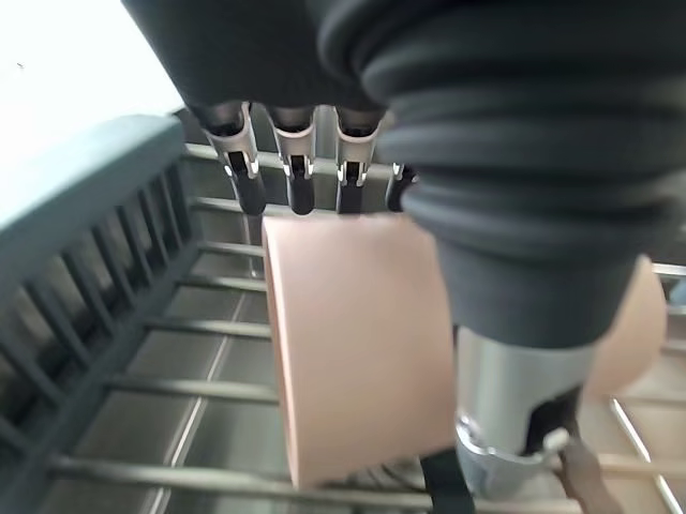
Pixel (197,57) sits 3.0 inches from the camera.
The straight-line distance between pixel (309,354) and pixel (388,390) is 0.7 inches.
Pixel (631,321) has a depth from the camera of 3.5 inches.
